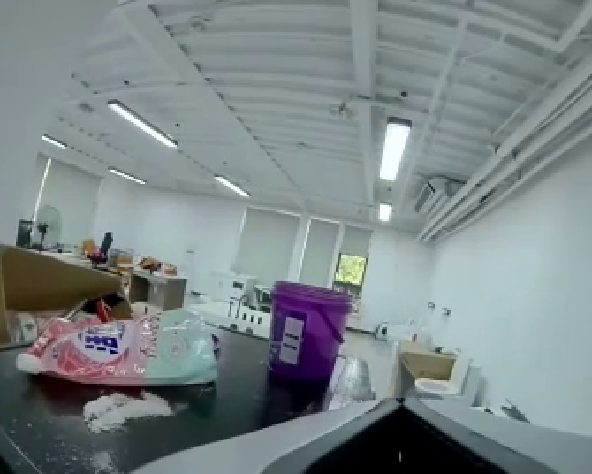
depth excess of the spot at pixel [159, 248] over the spot at pixel [490, 209] (meters):
2.40
depth excess of the spot at pixel [184, 161] over the spot at pixel [393, 292] (meters):
0.64
depth excess of the spot at pixel [177, 144] over the spot at pixel [499, 312] (meters):
1.91
direct distance the spot at pixel [159, 248]–the spot at pixel [490, 209] (meters):
5.42
distance from camera to the spot at pixel [557, 389] (meters):
0.93
the spot at pixel [499, 312] to the spot at pixel [393, 292] straight line (meters):
2.26
Euclidean the spot at pixel [557, 389]–the spot at pixel [177, 144] (meters):
4.91
